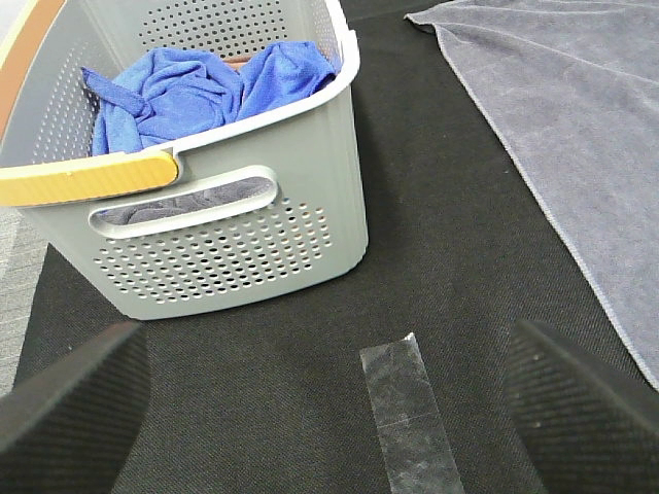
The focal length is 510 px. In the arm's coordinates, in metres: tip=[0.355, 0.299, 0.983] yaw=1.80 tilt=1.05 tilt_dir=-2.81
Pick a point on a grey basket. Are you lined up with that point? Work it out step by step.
Grey basket: pixel (238, 237)
Spot straight below the gripper: below the image
Error right in the image ≈ -0.090 m
Error up in the image ≈ 0.175 m
Image right, in the arm's axes = (cos(yaw), sin(yaw)) = (cos(1.80), sin(1.80)) = (-0.227, 0.974)
Image up, in the arm's axes = (-sin(yaw), cos(yaw)) = (-0.974, -0.227)
Move = error right * image right + error up * image up = -0.090 * (-0.227, 0.974) + 0.175 * (-0.974, -0.227) = (-0.150, -0.127) m
Target = tip + move = (0.355, 0.299) + (-0.150, -0.127) = (0.205, 0.172) m
Distance to move = sqrt((-0.150)^2 + (-0.127)^2) = 0.197 m
Lined up (within 0.02 m)? 0.197 >= 0.02, so no
